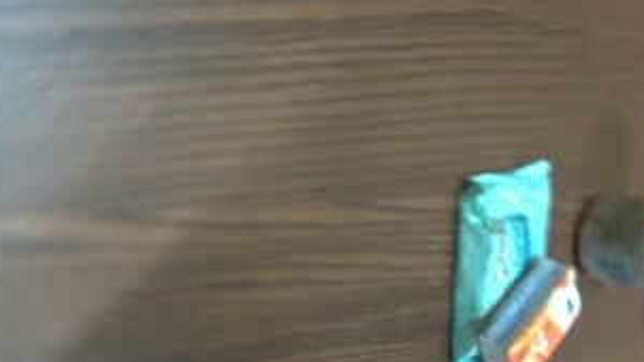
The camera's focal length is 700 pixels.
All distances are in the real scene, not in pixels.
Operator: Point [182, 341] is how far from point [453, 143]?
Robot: ~0.211 m.
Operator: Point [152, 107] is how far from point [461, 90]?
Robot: ~0.209 m.
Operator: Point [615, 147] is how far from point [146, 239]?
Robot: ~0.400 m.
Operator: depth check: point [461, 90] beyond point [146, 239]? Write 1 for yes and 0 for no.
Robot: 1
